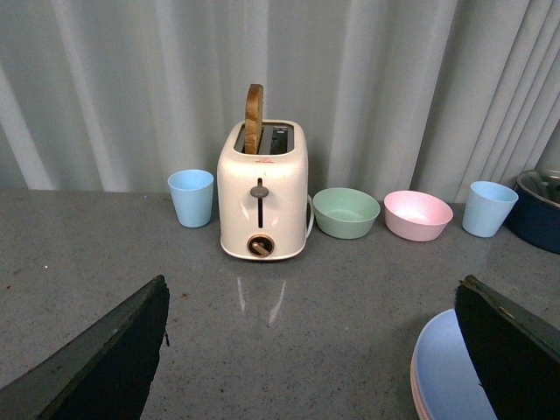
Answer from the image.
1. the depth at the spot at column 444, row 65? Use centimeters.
60.3 centimeters.
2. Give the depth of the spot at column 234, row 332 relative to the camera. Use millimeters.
432 millimeters.
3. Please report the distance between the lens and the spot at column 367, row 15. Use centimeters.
55.3 centimeters.
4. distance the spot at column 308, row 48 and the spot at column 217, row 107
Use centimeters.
19.9 centimeters.
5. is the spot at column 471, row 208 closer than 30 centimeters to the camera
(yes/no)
No.
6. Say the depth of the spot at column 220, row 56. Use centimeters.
61.8 centimeters.
